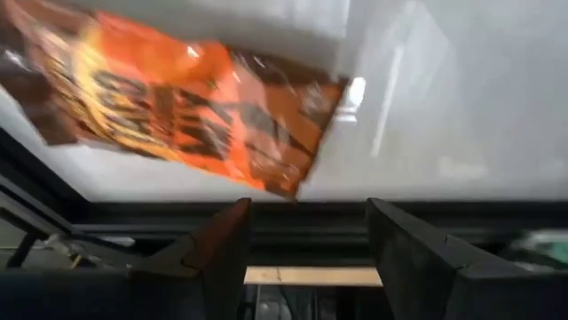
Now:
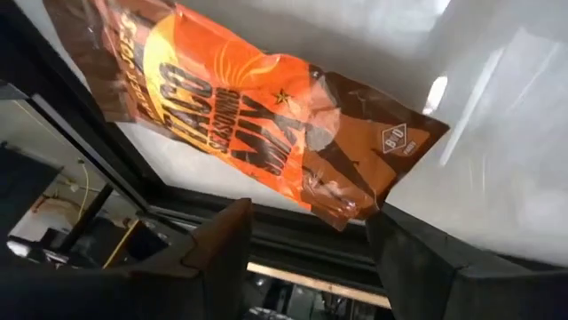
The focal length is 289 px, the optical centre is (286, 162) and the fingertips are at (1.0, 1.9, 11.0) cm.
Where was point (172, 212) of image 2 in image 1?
[102, 228]
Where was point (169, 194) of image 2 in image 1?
[94, 210]
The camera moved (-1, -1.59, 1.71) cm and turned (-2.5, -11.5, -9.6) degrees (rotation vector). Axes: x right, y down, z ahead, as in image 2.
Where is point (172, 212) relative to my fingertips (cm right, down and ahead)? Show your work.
Same point in image 1: (102, 228)
Lens distortion: small
Corrected for the turn = (102, 228) rotated by (2.5, 11.5, 9.6) degrees = (170, 185)
Shift in y = 185 - 212 = -27 px
Pixels from centre = 185 - 162 = 23 px
Depth = (focal length × move down - pixels from centre × move ahead) / shift = (289 × (-1.59) - 23 × 1.71) / (-27) = (-459.51 - 39.33) / (-27) = -498.84 / (-27) = 18.5 cm
Right of the camera = (x - centre x) × depth / focal length = (172 - 286) × 18.5 / 289 = -7.3 cm
Down from the camera = (y - centre y) × depth / focal length = (212 - 162) × 18.5 / 289 = 3.2 cm
From the fingertips = (right, down, depth) - fingertips = (-7.3, 3.2, 18.5) - (1.0, 1.9, 11.0) = (-8.3, 1.3, 7.5) cm
Between the fingers? no
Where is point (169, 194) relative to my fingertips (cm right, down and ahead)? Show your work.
Same point in image 1: (94, 210)
Lens distortion: small
Corrected for the turn = (94, 210) rotated by (2.5, 11.5, 9.6) degrees = (165, 168)
Shift in y = 168 - 194 = -26 px
Pixels from centre = 168 - 162 = 6 px
Depth = (focal length × move down - pixels from centre × move ahead) / shift = (289 × (-1.59) - 6 × 1.71) / (-26) = (-459.51 - 10.26) / (-26) = -469.77 / (-26) = 18.1 cm
Right of the camera = (x - centre x) × depth / focal length = (169 - 286) × 18.1 / 289 = -7.3 cm
Down from the camera = (y - centre y) × depth / focal length = (194 - 162) × 18.1 / 289 = 2.0 cm
From the fingertips = (right, down, depth) - fingertips = (-7.3, 2.0, 18.1) - (1.0, 1.9, 11.0) = (-8.3, 0.1, 7.1) cm
Between the fingers? no
